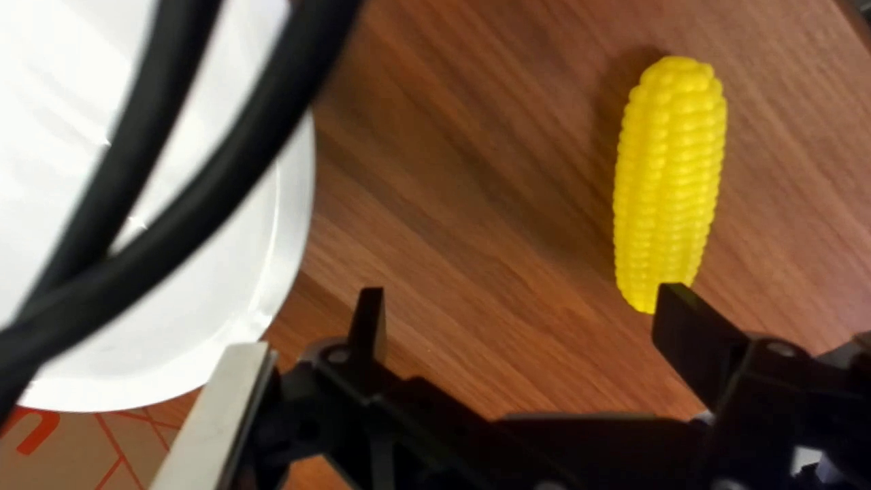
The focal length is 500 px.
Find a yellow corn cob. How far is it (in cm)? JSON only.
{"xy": [672, 133], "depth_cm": 14.8}
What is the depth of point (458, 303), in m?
0.217
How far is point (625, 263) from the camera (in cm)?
17.4
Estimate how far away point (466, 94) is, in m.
0.175
